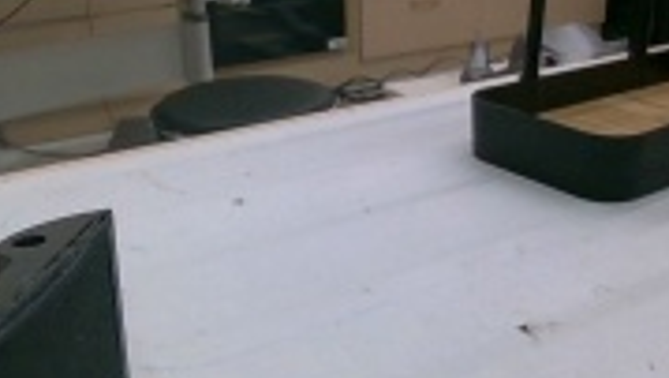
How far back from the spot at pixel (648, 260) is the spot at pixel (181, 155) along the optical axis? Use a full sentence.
The depth gap between the spot at pixel (648, 260) and the farther spot at pixel (181, 155) is 13.0 cm.
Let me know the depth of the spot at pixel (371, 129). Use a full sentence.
As far as I can tell, the spot at pixel (371, 129) is 45.9 cm from the camera.
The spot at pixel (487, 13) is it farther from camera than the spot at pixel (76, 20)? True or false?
True
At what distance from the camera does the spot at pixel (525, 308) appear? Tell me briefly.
The spot at pixel (525, 308) sits 26.8 cm from the camera.
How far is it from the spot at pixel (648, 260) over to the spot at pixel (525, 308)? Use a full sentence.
The real-world distance between the spot at pixel (648, 260) and the spot at pixel (525, 308) is approximately 6.2 cm.
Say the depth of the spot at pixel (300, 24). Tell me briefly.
The depth of the spot at pixel (300, 24) is 292.3 cm.
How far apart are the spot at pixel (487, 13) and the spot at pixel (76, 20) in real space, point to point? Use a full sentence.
The vector from the spot at pixel (487, 13) to the spot at pixel (76, 20) has a length of 180.4 cm.
